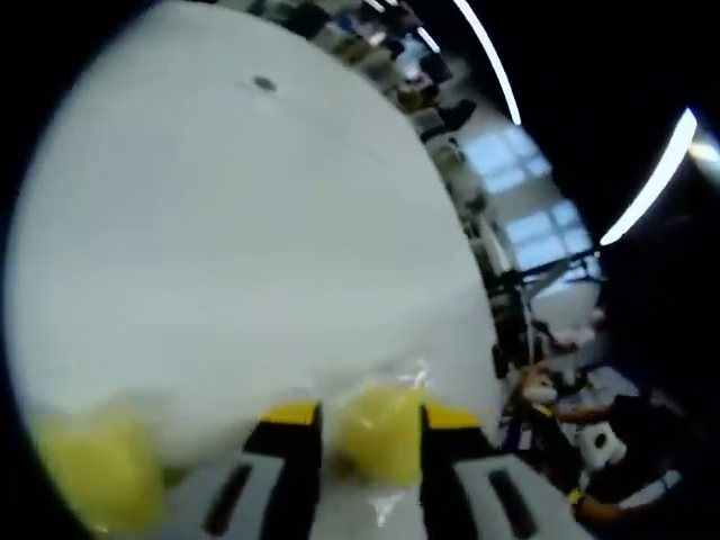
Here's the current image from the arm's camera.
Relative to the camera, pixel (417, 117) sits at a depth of 2.116 meters.
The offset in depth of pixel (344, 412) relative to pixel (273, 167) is -0.027 meters.
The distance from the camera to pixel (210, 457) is 0.075 meters.
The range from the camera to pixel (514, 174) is 3.413 meters.
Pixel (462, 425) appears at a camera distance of 0.081 meters.
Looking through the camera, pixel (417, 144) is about 0.719 meters away.
